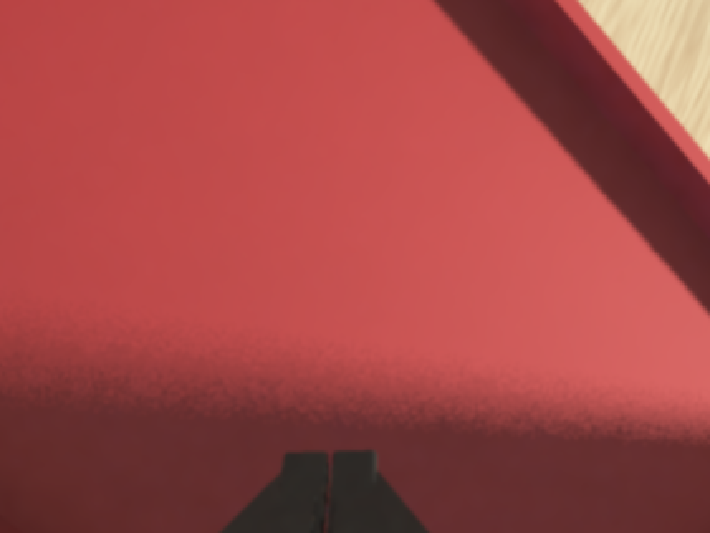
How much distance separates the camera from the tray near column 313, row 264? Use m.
0.186 m
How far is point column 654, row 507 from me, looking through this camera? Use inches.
7.9 in
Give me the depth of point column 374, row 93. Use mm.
186 mm
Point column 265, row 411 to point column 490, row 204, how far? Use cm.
9.0 cm
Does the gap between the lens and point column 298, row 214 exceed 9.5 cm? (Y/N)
Y
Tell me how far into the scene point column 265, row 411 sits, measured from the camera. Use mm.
186 mm
